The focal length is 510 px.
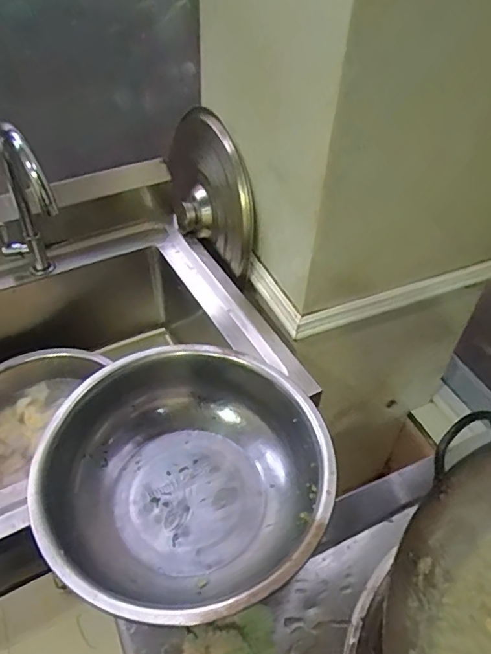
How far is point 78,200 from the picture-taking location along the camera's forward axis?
1059 millimetres

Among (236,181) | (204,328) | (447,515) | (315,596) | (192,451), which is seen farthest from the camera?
(204,328)

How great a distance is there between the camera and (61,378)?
3.680 feet

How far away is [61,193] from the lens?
3.459 feet

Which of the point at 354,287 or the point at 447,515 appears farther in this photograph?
the point at 354,287

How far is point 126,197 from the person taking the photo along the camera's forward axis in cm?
109.7

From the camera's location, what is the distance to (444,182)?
0.859 metres

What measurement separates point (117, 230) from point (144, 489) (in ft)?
2.096

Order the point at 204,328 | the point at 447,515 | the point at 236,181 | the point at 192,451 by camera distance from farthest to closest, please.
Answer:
the point at 204,328
the point at 236,181
the point at 192,451
the point at 447,515

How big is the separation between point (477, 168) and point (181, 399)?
61.9cm

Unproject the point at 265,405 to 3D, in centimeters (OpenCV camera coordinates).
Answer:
(2.7, 10.5, 69.0)

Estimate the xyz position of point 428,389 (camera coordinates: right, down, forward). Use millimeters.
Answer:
(476, 163, 1335)

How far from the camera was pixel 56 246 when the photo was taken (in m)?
1.078

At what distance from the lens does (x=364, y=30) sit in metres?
0.570

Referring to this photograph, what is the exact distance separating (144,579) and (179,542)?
0.060 m

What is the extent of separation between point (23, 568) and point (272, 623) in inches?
17.88

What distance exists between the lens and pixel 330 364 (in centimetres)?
102.7

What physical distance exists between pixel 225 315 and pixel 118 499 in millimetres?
414

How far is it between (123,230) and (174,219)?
0.116 meters

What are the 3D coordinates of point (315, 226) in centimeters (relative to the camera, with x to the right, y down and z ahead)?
(10.4, -14.8, 76.1)

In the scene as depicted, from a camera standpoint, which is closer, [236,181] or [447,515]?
[447,515]

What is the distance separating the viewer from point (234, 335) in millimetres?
1019

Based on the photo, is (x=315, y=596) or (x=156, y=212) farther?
(x=156, y=212)
